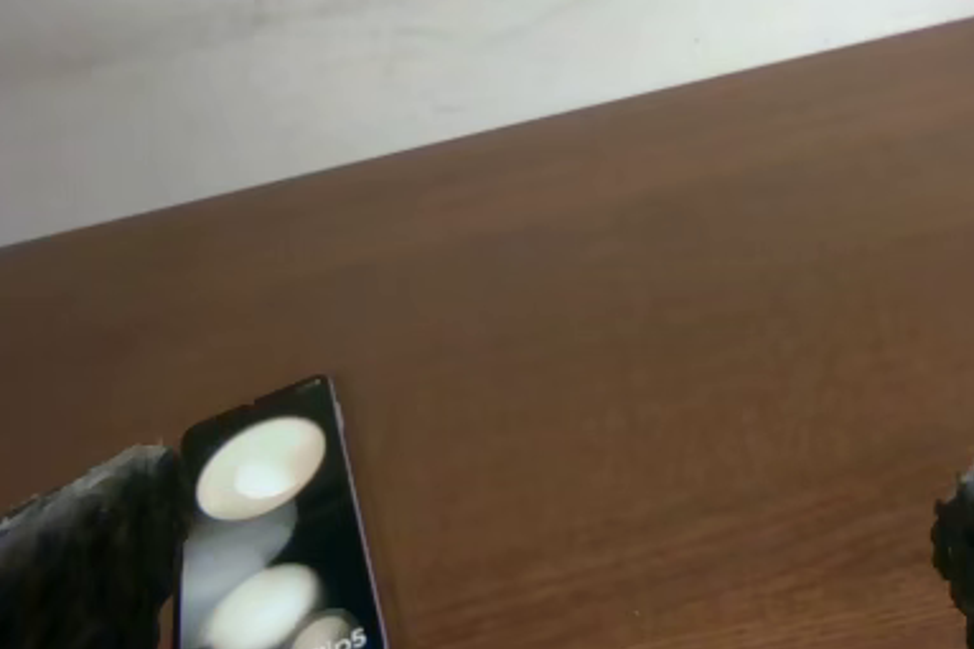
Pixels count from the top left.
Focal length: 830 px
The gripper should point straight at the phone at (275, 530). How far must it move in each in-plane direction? About 12.0 cm to the left and 18.4 cm down.
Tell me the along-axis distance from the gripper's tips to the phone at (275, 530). The phone at (275, 530) is 16.6 cm ahead.
